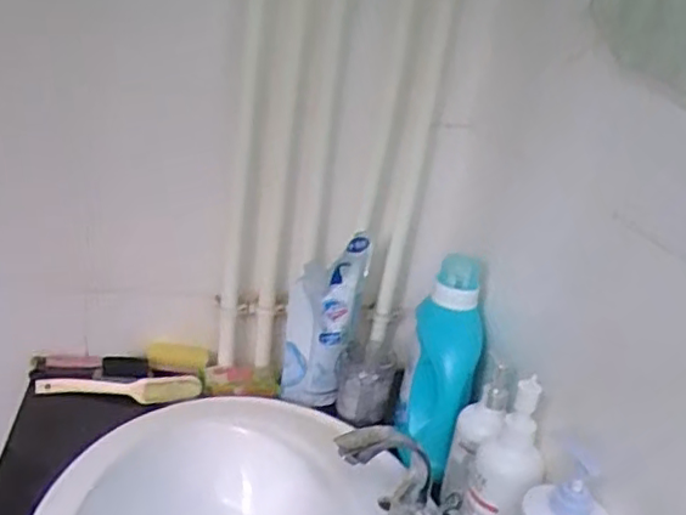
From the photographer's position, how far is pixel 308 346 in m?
1.009

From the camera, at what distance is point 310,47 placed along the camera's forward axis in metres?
0.874

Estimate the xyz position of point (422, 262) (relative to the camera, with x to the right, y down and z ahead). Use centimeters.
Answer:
(11.9, 0.8, 106.6)

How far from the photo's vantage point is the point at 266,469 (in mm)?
892

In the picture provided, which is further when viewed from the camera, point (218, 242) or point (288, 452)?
point (218, 242)

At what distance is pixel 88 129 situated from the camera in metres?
0.644

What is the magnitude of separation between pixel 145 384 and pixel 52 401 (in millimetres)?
122

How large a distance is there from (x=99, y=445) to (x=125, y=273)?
26.5cm

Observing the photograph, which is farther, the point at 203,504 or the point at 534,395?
the point at 203,504

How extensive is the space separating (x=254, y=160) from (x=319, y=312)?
23.0 centimetres

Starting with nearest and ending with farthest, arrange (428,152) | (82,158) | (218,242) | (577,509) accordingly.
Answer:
(577,509)
(82,158)
(428,152)
(218,242)

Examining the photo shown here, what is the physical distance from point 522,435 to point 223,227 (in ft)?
1.749

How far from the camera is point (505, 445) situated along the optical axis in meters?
0.762

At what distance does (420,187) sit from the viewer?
39.60 inches

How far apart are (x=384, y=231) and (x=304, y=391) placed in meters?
0.257

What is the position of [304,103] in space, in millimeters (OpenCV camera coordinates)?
(-49, -198, 920)

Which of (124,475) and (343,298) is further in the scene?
(343,298)

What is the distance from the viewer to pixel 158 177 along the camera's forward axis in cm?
86.6

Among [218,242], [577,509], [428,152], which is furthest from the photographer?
[218,242]

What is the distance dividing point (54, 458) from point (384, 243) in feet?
1.686

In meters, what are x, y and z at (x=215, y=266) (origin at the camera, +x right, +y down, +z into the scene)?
(-0.203, 0.015, 1.143)

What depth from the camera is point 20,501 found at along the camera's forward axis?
0.774 metres

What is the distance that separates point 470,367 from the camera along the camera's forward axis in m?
0.886
